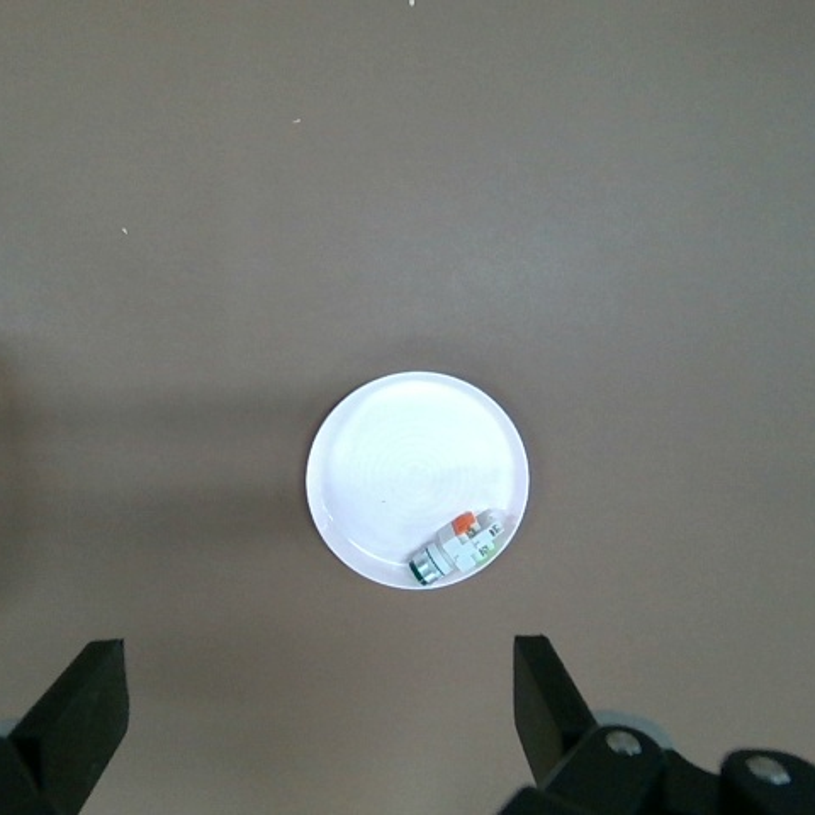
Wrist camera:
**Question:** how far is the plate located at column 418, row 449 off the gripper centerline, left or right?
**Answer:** Right: 60 mm.

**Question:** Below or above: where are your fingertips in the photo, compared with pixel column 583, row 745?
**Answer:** Above.

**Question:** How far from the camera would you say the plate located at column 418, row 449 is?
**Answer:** 553 mm.

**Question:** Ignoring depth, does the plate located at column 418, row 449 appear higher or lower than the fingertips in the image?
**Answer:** Higher.

